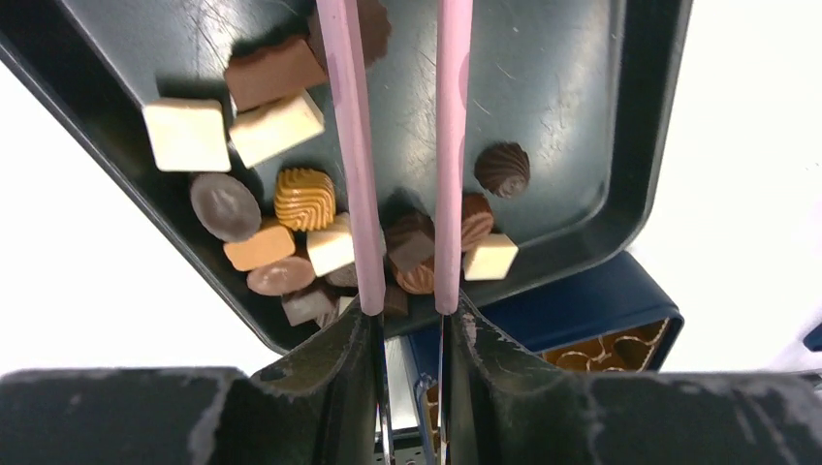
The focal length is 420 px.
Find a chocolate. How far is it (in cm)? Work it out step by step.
Location: (503, 165)
Edge pixels: (474, 170), (529, 170)
Span in pixels = 529 - 474 = 55 px
True span ≈ 2.8 cm
Distance = focal length * true span / span in pixels = 420 * 2.8 / 55 = 21.4 cm
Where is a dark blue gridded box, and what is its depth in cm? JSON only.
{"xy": [606, 300], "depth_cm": 26.9}
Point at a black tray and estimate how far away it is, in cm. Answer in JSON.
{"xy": [575, 58], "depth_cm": 19.9}
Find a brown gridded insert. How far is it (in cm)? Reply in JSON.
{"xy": [620, 351], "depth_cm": 32.4}
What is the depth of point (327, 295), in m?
0.229
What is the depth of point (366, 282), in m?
0.111
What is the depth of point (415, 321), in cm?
26.3
